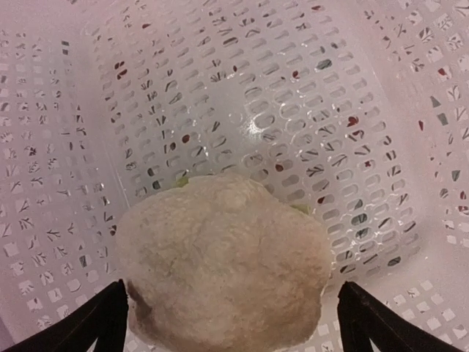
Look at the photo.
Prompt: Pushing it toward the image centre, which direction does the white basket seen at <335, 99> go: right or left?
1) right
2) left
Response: 2) left

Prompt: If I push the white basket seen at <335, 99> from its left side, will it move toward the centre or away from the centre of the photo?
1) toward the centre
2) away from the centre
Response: 2) away from the centre

